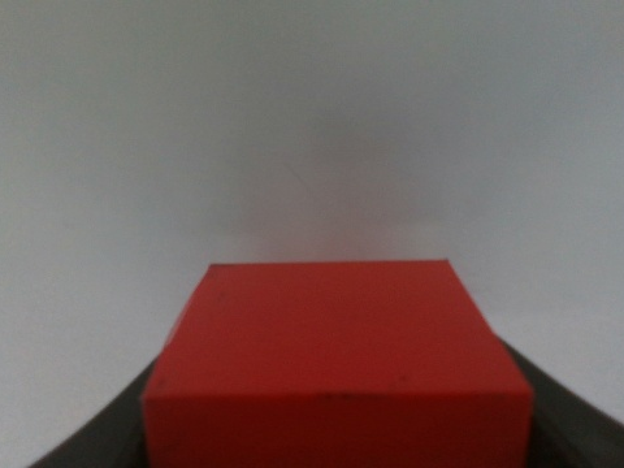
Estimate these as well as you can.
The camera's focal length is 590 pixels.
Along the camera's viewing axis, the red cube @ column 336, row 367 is 84 mm out.
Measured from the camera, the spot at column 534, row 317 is 150 mm away.
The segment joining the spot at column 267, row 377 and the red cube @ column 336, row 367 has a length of 10 mm.
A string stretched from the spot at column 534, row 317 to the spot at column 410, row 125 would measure 59 mm.
